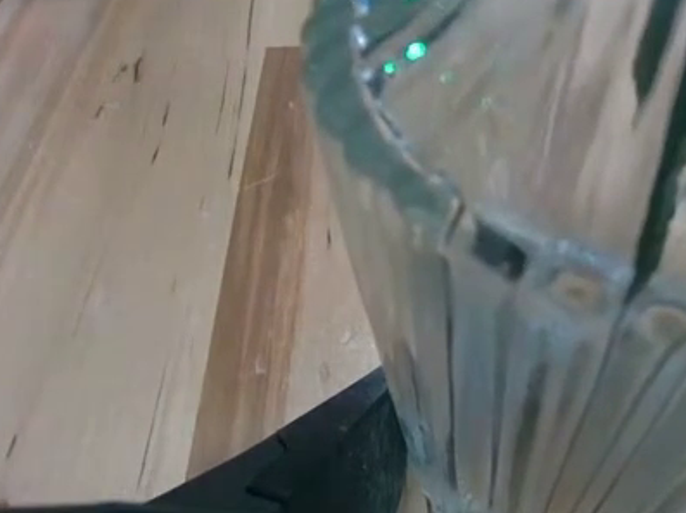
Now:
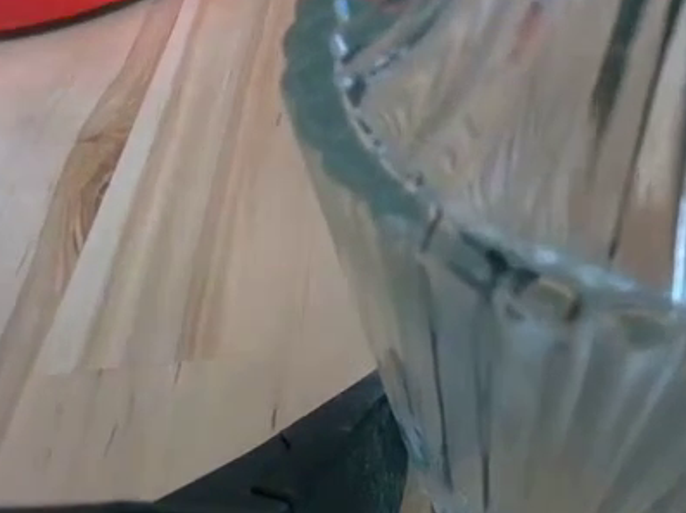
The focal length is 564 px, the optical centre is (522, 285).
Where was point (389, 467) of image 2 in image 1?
on the gripper
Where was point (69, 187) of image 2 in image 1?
out of view
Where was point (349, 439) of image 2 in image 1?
on the gripper
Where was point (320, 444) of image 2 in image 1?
on the gripper
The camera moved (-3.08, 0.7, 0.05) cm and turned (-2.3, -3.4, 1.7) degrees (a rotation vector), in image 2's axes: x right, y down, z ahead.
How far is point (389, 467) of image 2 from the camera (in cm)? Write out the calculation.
Same point in image 1: it moves with the camera, so can't triangulate
Depth: about 8.7 cm
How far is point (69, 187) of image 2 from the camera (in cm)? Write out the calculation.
Same point in image 1: out of view, so can't triangulate
Depth: about 13.3 cm
